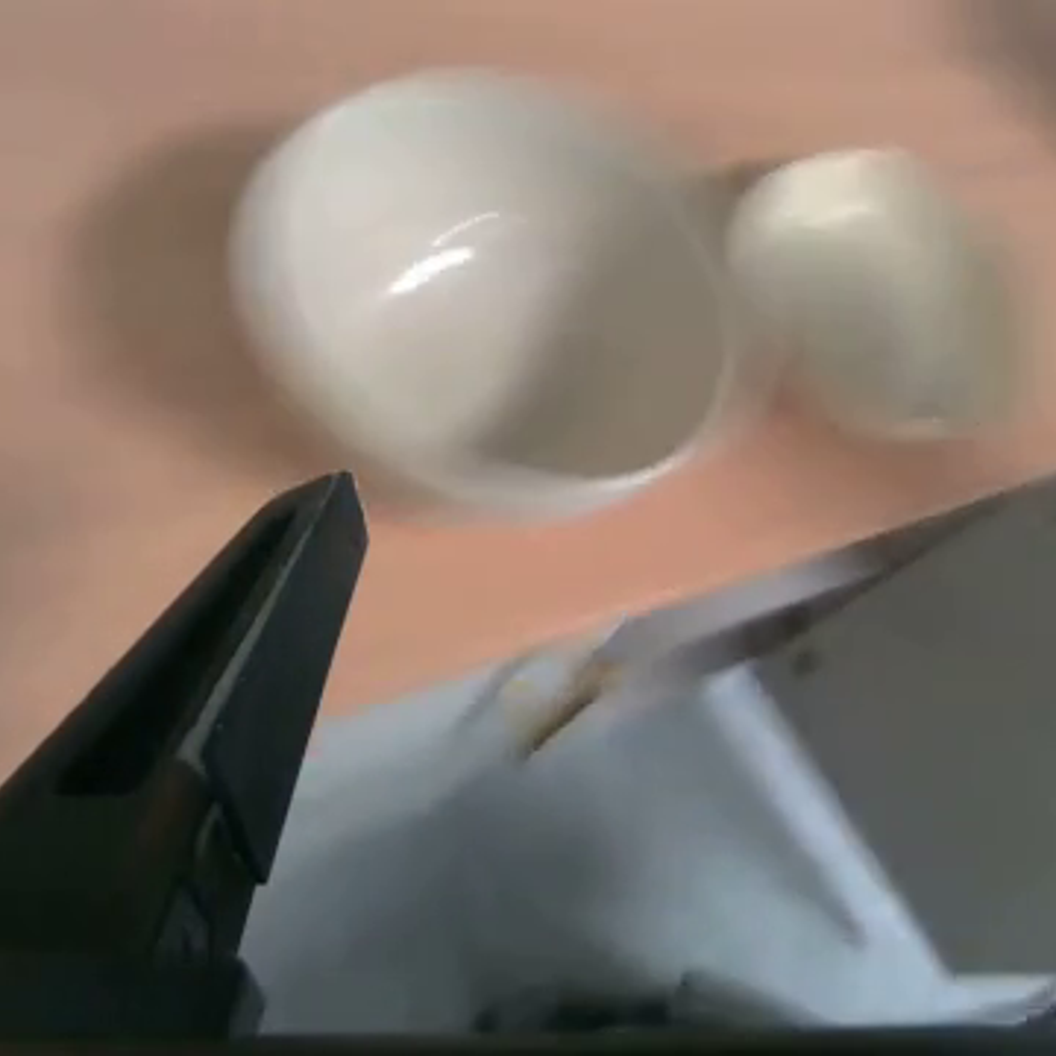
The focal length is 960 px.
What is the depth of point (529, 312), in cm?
33.4
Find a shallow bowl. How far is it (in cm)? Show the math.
Position in the image: (878, 250)
Opposite edges: (810, 158), (949, 436)
Size in the image = sqrt((949 - 810)^2 + (436 - 158)^2) = 311 px
Physical size ≈ 13.7 cm
Distance from the camera = focal length * physical size / size in the image = 960 * 13.7 / 311 = 42.3 cm
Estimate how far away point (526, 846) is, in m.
1.017
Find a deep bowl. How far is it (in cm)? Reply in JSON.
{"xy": [482, 286], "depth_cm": 33.0}
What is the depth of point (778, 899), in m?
1.103
